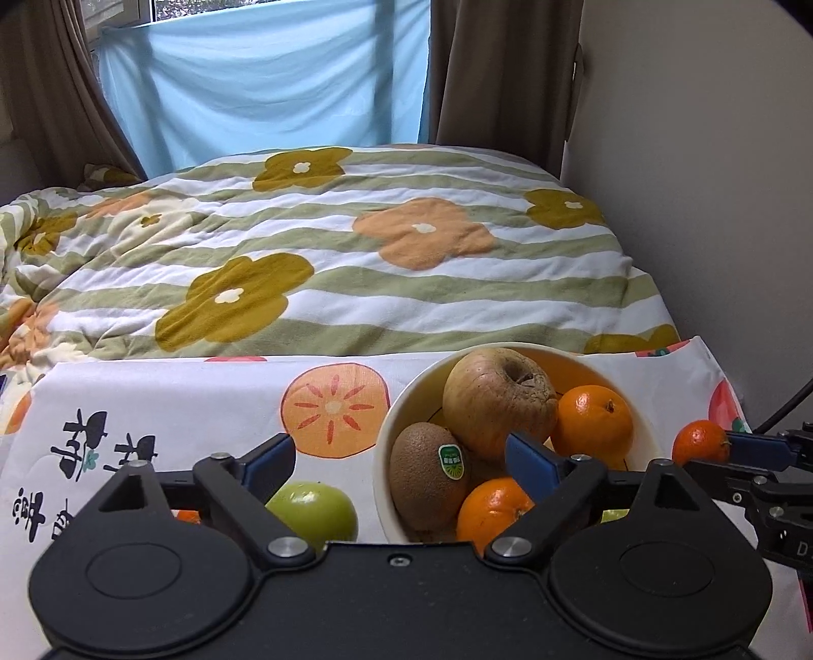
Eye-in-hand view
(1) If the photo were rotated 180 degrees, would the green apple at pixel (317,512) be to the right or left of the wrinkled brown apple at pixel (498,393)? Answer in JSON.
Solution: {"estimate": "right"}
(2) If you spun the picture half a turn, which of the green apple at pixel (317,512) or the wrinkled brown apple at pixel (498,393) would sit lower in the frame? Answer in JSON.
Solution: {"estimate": "the wrinkled brown apple"}
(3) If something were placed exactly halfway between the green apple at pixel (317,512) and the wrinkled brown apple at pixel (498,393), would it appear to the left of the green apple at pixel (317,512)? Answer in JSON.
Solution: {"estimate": "no"}
